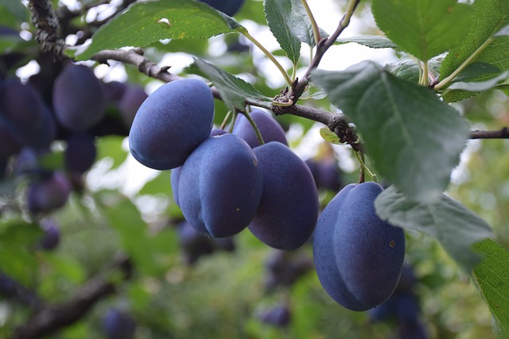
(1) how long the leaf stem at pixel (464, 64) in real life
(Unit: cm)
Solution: I'd put the leaf stem at pixel (464, 64) at 2.8cm.
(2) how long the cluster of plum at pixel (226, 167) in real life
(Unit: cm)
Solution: I'd put the cluster of plum at pixel (226, 167) at 7.8cm.
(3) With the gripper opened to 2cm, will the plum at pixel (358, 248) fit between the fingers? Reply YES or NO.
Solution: NO.
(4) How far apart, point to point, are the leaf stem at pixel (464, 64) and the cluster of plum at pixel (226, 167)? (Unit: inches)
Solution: Roughly 3.7in.
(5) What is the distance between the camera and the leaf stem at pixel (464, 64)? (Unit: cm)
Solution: 28.2cm.
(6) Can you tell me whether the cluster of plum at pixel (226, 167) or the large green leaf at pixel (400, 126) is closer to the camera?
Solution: The closer one is the large green leaf.
